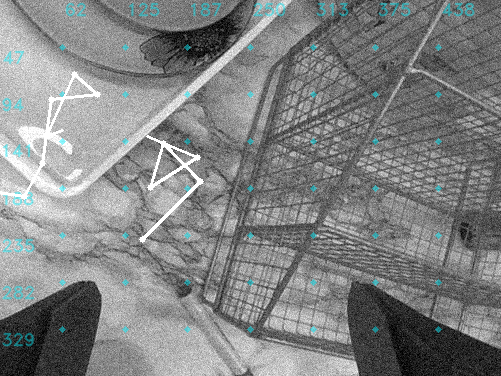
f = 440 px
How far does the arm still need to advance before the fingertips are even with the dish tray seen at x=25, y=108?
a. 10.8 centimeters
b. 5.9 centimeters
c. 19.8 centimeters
c
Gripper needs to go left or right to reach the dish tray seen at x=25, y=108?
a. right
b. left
b
